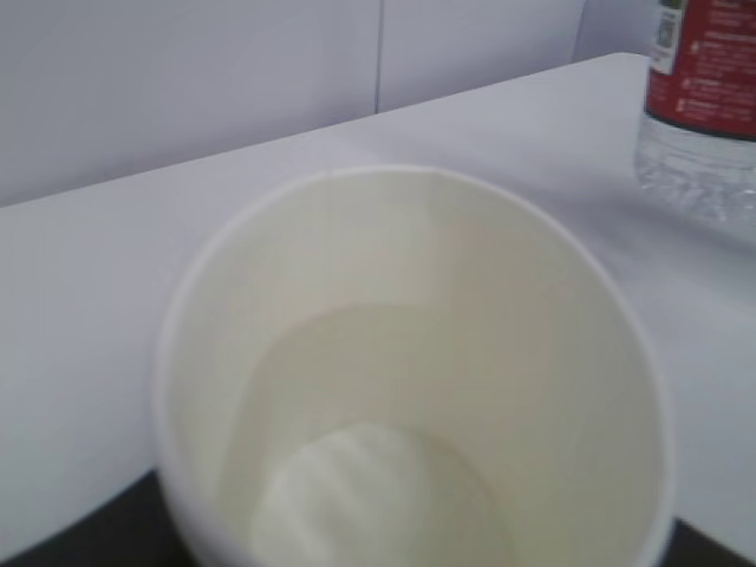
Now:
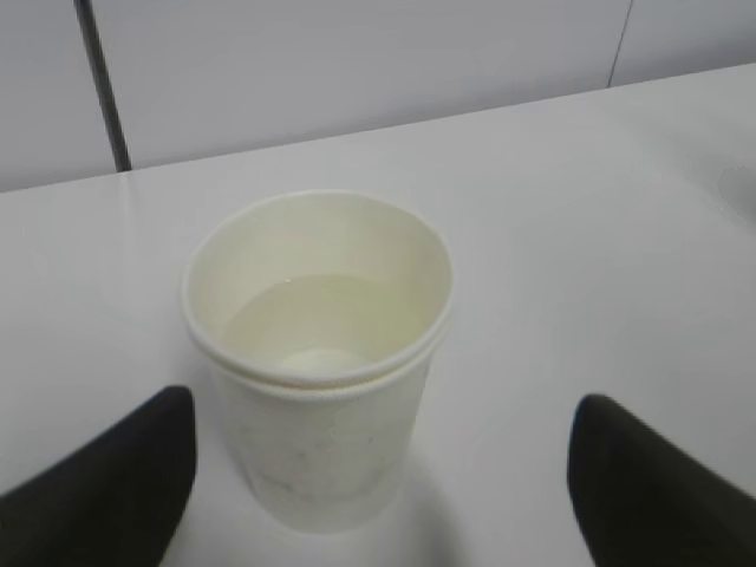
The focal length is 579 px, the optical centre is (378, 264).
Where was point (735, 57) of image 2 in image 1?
[499, 77]
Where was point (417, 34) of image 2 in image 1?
[126, 66]
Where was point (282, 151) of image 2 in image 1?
out of view
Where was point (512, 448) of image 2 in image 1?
out of view
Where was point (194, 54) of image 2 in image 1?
out of view
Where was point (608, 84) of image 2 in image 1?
[378, 113]
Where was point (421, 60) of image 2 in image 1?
[139, 98]
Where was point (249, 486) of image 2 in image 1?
out of view
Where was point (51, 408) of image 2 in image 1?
out of view
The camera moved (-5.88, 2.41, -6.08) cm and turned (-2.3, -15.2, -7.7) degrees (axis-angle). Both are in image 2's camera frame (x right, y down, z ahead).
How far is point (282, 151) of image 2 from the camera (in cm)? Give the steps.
In image 1: out of view, so can't triangulate
Depth by eye ≈ 37.7 cm
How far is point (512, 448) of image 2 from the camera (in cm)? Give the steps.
In image 1: out of view, so can't triangulate
Depth by eye ≈ 20.5 cm
